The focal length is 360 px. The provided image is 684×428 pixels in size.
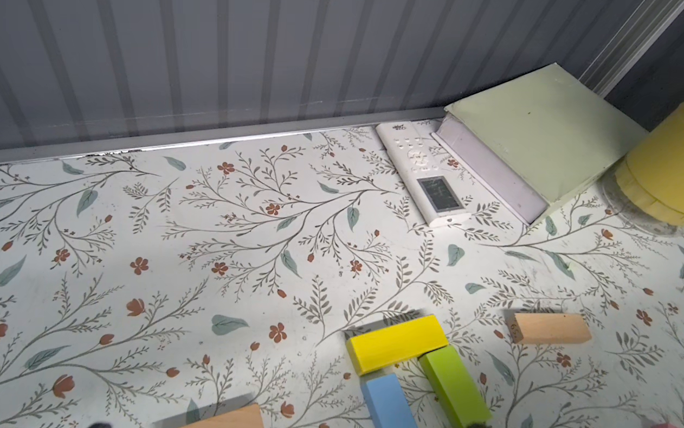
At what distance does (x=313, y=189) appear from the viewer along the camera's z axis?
0.431 m

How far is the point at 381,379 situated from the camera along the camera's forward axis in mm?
306

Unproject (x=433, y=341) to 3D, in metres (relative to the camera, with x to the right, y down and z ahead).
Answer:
(0.080, 0.109, 0.342)

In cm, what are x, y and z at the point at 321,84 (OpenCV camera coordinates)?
(-3.2, -16.2, 50.4)

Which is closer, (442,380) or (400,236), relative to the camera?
(442,380)

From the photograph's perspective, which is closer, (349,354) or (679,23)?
(349,354)

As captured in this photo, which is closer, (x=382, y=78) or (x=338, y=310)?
(x=338, y=310)

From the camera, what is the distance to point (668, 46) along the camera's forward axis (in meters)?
0.661

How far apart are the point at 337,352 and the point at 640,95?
0.691 metres

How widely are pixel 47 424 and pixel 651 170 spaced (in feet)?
2.177

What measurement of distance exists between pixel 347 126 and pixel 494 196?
21.0 cm

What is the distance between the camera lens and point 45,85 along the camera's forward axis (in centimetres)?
35.0

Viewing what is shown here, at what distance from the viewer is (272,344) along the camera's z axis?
12.26 inches

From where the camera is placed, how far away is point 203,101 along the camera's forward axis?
446 mm

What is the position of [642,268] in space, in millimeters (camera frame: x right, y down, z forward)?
(351, 63, 494)

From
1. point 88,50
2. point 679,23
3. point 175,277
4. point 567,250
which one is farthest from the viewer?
point 679,23

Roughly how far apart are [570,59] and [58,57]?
752mm

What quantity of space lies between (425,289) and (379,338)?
0.282 feet

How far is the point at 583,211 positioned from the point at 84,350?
59.0 centimetres

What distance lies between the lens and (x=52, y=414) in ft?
0.762

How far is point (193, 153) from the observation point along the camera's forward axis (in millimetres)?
413

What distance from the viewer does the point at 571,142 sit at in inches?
21.46

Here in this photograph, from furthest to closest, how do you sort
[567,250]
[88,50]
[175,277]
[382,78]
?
[382,78], [567,250], [88,50], [175,277]
